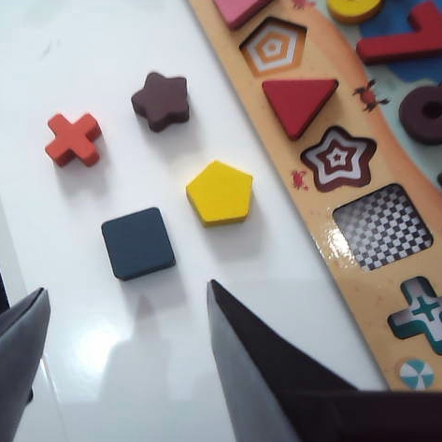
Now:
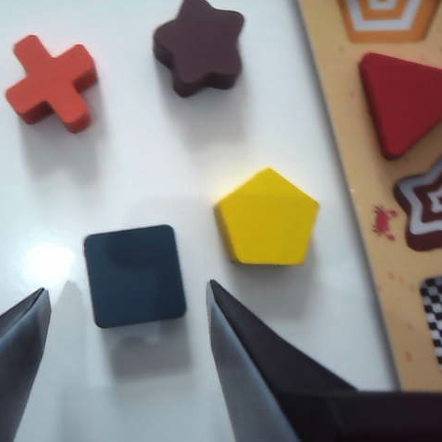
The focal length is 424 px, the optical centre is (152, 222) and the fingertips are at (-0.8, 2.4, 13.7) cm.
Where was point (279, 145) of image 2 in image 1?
[223, 147]
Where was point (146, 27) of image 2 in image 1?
[127, 97]
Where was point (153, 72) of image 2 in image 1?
[136, 122]
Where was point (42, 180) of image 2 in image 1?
[73, 199]
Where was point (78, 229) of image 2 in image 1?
[97, 222]
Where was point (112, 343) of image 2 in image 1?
[130, 293]
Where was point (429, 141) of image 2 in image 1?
[315, 124]
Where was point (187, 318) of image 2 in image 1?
[178, 266]
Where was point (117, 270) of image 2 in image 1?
[125, 239]
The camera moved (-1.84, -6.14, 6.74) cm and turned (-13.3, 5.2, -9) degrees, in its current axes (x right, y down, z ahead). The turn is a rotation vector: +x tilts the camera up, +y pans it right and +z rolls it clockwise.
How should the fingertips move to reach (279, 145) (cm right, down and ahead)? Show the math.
Match in image 1: (223, 147)
Lens distortion: small
Corrected for the turn = (223, 147) rotated by (13.3, -5.2, 9) degrees = (207, 51)
Shift in y = 51 − 145 = -94 px
Pixels from centre = 51 − 222 = -171 px
Depth = (focal length × move down − pixels from centre × move ahead) / shift = (424 × (-6.14) − (-171) × 6.74) / (-94) = (-2603.36 − (-1152.54)) / (-94) = -1450.82 / (-94) = 15.4 cm
Right of the camera = (x − centre x) × depth / focal length = (279 − 152) × 15.4 / 424 = 4.6 cm
Down from the camera = (y − centre y) × depth / focal length = (145 − 222) × 15.4 / 424 = -2.8 cm
Offset = (right, down, depth) − fingertips = (4.6, -2.8, 15.4) − (-0.8, 2.4, 13.7) = (5.4, -5.2, 1.7) cm
Between the fingers? no
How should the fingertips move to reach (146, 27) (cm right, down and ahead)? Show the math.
Match in image 1: (127, 97)
Lens distortion: small
Corrected for the turn = (127, 97) rotated by (13.3, -5.2, 9) degrees = (114, -27)
Shift in y = -27 − 27 = -54 px
Pixels from centre = -27 − 222 = -249 px
Depth = (focal length × move down − pixels from centre × move ahead) / shift = (424 × (-6.14) − (-249) × 6.74) / (-54) = (-2603.36 − (-1678.26)) / (-54) = -925.1 / (-54) = 17.1 cm
Right of the camera = (x − centre x) × depth / focal length = (146 − 152) × 17.1 / 424 = -0.2 cm
Down from the camera = (y − centre y) × depth / focal length = (27 − 222) × 17.1 / 424 = -7.9 cm
Offset = (right, down, depth) − fingertips = (-0.2, -7.9, 17.1) − (-0.8, 2.4, 13.7) = (0.6, -10.3, 3.4) cm
Between the fingers? no
